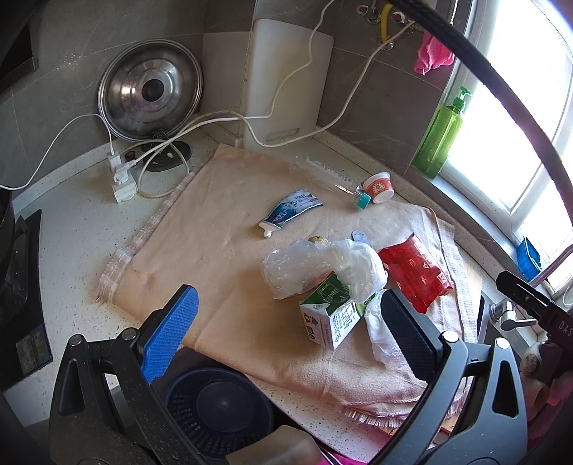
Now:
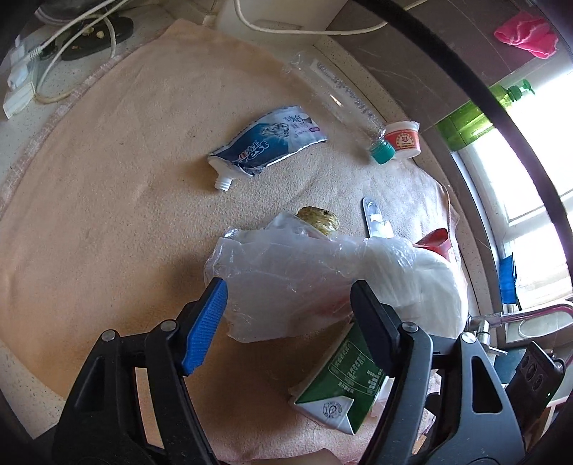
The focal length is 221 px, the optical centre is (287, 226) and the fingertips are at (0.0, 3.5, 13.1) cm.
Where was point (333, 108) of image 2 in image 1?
[327, 183]
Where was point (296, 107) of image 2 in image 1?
[302, 190]
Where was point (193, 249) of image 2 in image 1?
[256, 263]
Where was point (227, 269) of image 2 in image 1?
[271, 264]
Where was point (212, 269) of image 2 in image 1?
[265, 265]
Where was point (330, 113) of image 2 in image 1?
[324, 188]
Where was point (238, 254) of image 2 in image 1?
[276, 256]
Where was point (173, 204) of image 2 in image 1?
[244, 245]
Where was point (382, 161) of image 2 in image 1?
[363, 206]
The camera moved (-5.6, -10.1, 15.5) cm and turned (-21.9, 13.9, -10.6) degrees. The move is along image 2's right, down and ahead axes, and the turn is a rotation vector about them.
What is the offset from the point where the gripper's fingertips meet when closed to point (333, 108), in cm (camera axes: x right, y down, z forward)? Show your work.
Match in image 1: (327, 183)
Lens distortion: too large to triangulate
Estimated depth ≈ 27.9 cm
Right of the camera ≈ 6.6 cm
Down from the camera ≈ -16.8 cm
Offset = (right, down, depth) − fingertips = (6.6, -16.8, 27.9) − (0.0, 3.5, 13.1) = (6.6, -20.3, 14.8) cm
Between the fingers? no
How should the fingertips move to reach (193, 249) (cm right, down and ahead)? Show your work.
Match in image 1: (256, 263)
Lens distortion: small
Corrected for the turn = (256, 263) rotated by (21.9, -13.9, 10.6) degrees = (198, 165)
Disparity in y = 165 − 249 = -84 px
Pixels from centre = 165 − 226 = -61 px
Depth = (focal length × move down − pixels from centre × move ahead) / disparity = (221 × (-10.1) − (-61) × 15.5) / (-84) = (-2232.1 − (-945.5)) / (-84) = -1286.6 / (-84) = 15.3 cm
Right of the camera ≈ -6.9 cm
Down from the camera ≈ 1.7 cm
Offset = (right, down, depth) − fingertips = (-6.9, 1.7, 15.3) − (0.0, 3.5, 13.1) = (-6.9, -1.8, 2.2) cm
Between the fingers? no
